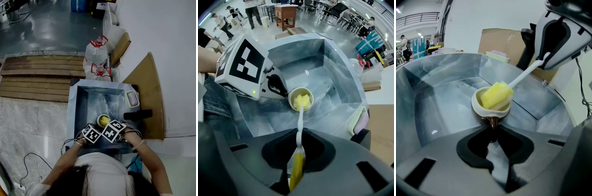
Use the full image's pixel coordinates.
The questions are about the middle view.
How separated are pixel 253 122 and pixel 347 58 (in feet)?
1.491

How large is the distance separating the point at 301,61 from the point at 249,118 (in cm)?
34.9

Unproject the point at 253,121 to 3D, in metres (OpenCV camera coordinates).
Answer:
(-0.147, 0.080, 0.165)

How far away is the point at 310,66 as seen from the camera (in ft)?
0.944

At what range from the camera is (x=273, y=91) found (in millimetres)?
164

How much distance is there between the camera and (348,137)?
14.0cm

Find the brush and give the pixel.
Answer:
[300, 120]

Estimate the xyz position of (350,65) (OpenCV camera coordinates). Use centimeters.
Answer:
(22.9, -14.1, 16.9)

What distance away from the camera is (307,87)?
0.281 m

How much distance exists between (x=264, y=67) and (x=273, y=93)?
0.078 m

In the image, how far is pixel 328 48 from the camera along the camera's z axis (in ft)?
0.647

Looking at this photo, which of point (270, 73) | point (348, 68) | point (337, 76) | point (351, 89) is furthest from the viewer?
point (337, 76)

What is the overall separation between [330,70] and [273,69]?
28.7cm

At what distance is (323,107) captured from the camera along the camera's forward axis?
282 mm

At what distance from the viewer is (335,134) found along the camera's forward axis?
14.0 centimetres

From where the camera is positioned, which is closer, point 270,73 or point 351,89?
point 270,73

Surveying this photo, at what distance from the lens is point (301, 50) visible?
8.75 inches
